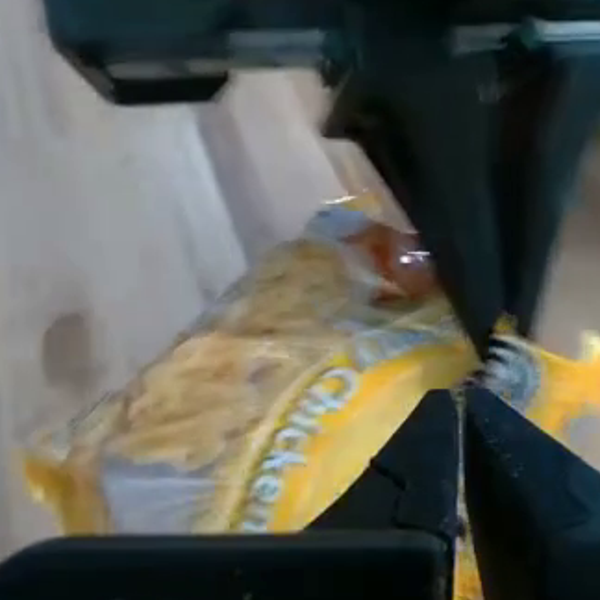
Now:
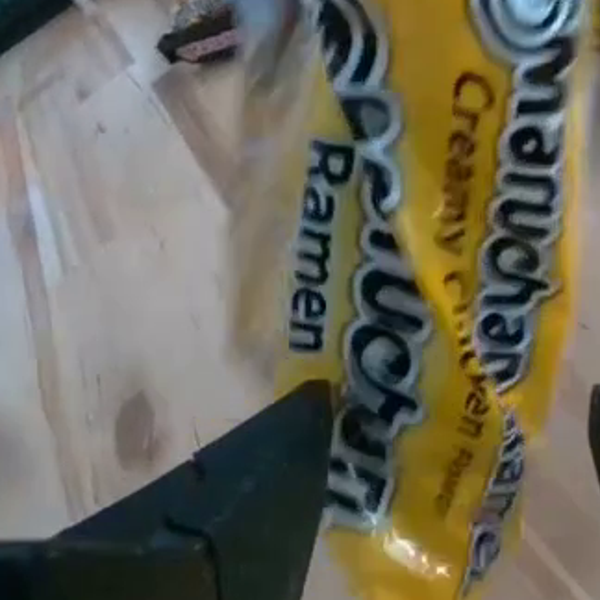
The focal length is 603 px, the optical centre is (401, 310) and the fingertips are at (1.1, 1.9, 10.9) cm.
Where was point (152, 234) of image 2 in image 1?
[115, 147]
